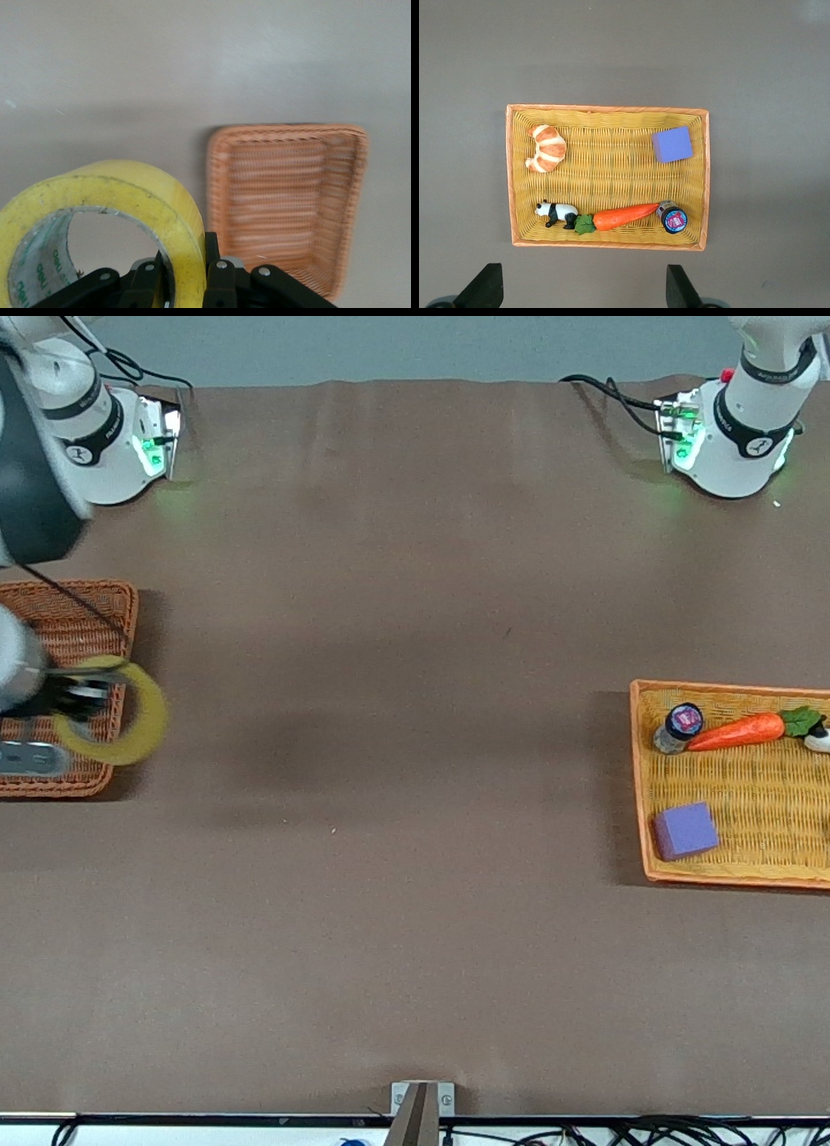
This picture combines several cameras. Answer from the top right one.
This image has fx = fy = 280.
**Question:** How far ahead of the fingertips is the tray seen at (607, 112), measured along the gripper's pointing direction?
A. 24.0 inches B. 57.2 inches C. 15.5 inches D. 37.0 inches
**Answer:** C

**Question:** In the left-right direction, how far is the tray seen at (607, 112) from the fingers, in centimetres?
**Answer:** Right: 2.0 centimetres

